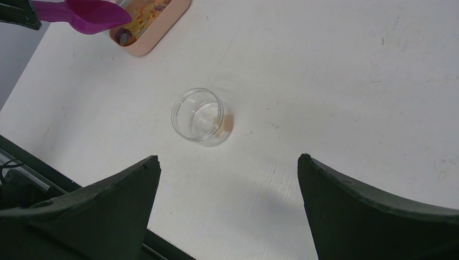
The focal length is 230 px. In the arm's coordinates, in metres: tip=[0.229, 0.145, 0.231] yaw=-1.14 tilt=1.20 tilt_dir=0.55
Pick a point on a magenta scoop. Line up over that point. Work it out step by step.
Magenta scoop: at (93, 16)
Where the gripper would land: (274, 184)
Gap right in the picture ≈ -0.276 m
Gap up in the picture ≈ 0.281 m
Picture right, in the arm's axes = (cos(yaw), sin(yaw)) = (cos(-1.14), sin(-1.14)) = (0.418, -0.909)
Picture up, in the arm's axes = (-sin(yaw), cos(yaw)) = (0.909, 0.418)
Move = gap right × picture right + gap up × picture up = -0.276 × (0.418, -0.909) + 0.281 × (0.909, 0.418) = (0.140, 0.368) m
Target = tip + move = (0.229, 0.145) + (0.140, 0.368) = (0.369, 0.513) m
Distance to move = √(0.140² + 0.368²) = 0.394 m
Lined up before the move (within 0.02 m)? 0.394 ≥ 0.02, so no
